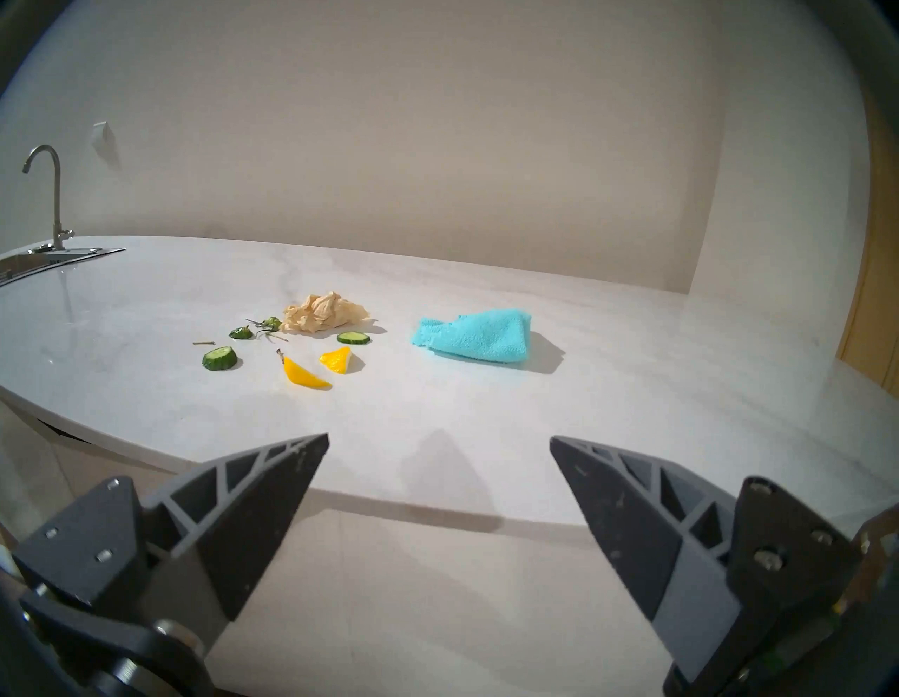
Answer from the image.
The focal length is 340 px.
The maximum extent of the turquoise cloth is roughly 11 centimetres.
The direct distance between the cucumber slice near x=220, y=359 and the turquoise cloth near x=494, y=335 works out to 22 centimetres.
For the turquoise cloth, the width is 4 centimetres.
Of the cucumber slice near x=220, y=359 and the turquoise cloth, the one sitting further away is the turquoise cloth.
The yellow peel near x=335, y=361 appears at a camera distance of 26 centimetres.
